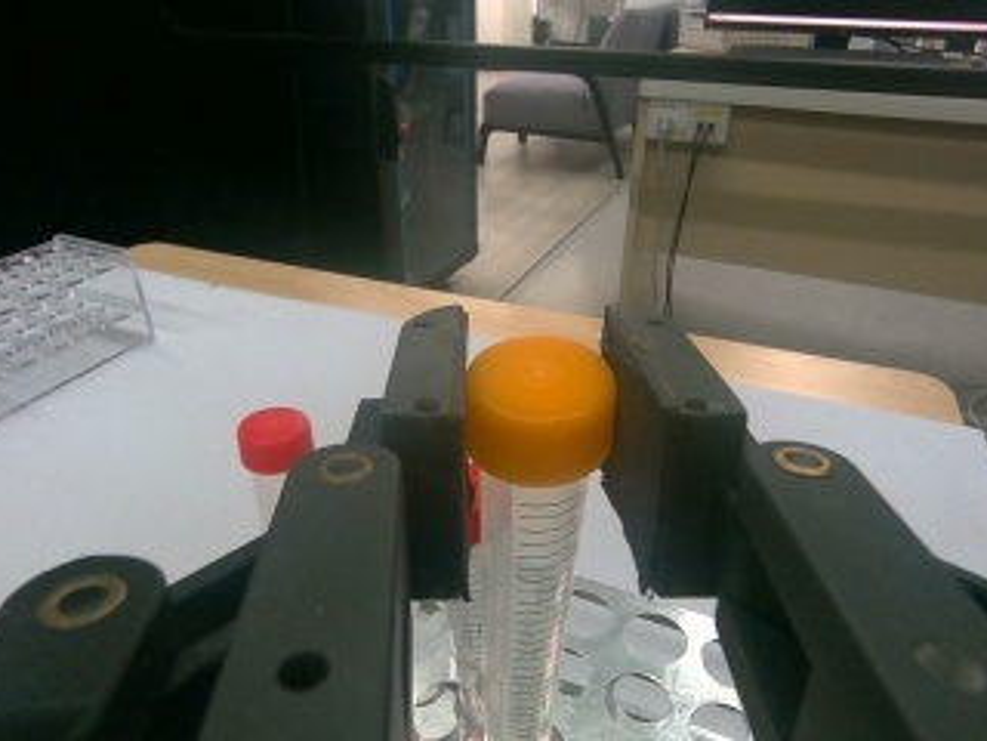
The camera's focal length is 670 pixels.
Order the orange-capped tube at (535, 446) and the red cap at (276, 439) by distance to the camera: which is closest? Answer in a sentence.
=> The orange-capped tube is closer.
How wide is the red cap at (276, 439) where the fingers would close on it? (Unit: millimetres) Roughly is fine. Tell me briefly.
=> 21 millimeters, roughly.
